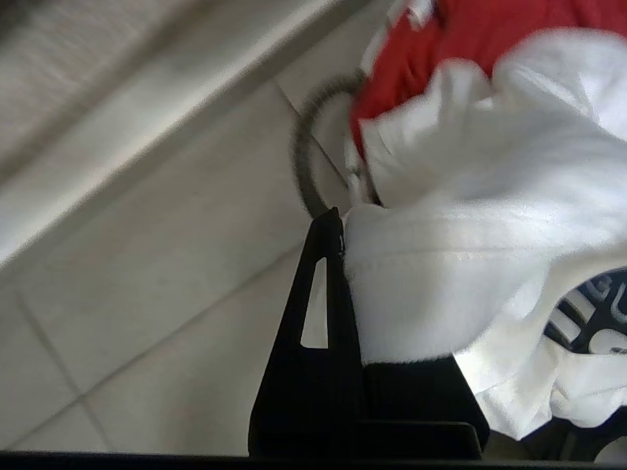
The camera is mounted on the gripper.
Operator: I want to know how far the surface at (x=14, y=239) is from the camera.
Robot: About 64.5 cm
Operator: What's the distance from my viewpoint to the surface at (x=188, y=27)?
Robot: About 43.0 cm
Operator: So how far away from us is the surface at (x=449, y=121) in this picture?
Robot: About 23.5 cm
